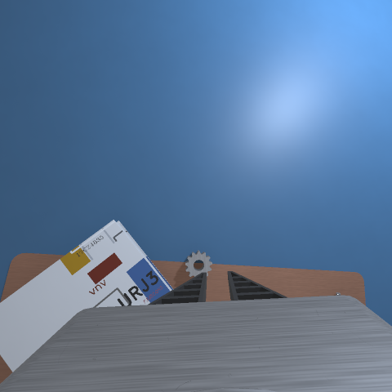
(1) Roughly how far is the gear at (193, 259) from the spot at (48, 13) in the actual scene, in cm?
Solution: 37.9 centimeters.
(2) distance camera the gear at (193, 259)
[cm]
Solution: 22.7 centimeters.
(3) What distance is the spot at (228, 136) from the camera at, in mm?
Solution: 272 millimeters.
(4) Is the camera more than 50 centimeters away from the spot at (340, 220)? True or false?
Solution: False.
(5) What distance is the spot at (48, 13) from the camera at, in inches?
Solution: 11.7 inches.
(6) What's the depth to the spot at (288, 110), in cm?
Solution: 28.3 centimeters.
